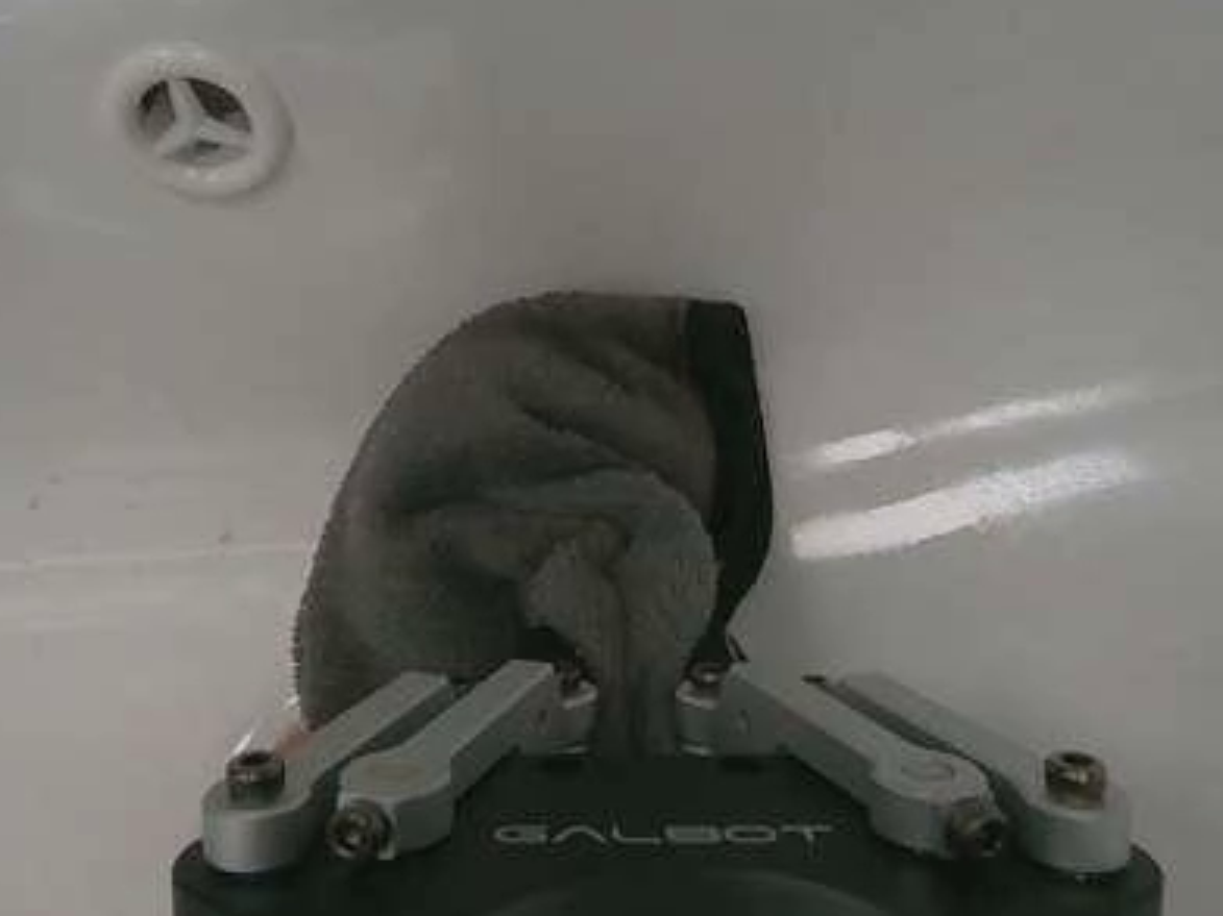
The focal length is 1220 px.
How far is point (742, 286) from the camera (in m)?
0.201
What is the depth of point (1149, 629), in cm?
20.2
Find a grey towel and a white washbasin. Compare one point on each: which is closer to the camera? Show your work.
Grey towel: at (558, 483), depth ≈ 20.1 cm
White washbasin: at (1036, 1), depth ≈ 16.5 cm
Comparison: 16.5 < 20.1
Closer to the camera: white washbasin
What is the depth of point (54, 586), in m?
0.245
